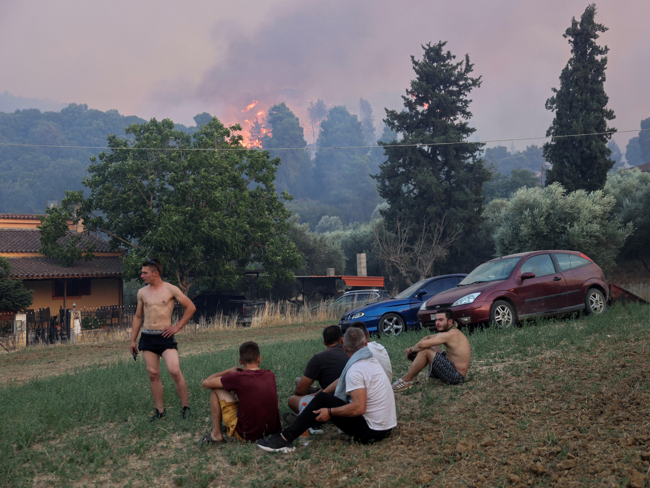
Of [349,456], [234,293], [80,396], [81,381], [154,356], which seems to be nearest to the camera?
[349,456]

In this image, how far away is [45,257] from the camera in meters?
28.0

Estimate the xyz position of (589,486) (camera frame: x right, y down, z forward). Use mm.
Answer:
(1865, 1711, 3587)

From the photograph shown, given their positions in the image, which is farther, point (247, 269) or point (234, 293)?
point (247, 269)

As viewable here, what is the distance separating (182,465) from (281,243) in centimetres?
2297

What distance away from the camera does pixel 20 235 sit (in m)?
29.9

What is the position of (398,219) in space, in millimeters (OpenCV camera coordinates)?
(5140, -1711, 36061)

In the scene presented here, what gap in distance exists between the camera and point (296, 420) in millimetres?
4857

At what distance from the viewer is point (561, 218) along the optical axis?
24976mm

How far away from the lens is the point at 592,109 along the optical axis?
27632 mm

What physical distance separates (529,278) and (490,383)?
4.67 meters

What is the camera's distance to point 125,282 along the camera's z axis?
25.2 metres

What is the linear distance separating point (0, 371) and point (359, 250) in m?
32.3

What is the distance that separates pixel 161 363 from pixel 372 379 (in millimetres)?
8089

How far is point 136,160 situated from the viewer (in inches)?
1086

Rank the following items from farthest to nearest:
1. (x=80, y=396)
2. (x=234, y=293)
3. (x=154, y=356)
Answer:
(x=234, y=293) > (x=80, y=396) > (x=154, y=356)

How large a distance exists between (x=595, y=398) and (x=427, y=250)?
29902 mm

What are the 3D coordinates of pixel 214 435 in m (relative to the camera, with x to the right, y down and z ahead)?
(-1.10, 1.90, 5.16)

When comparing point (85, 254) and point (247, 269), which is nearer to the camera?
point (85, 254)

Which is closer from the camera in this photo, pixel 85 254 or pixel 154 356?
pixel 154 356

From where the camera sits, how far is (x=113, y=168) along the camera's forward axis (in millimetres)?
26425

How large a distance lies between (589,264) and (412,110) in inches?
1132

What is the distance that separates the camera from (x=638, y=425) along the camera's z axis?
451 cm
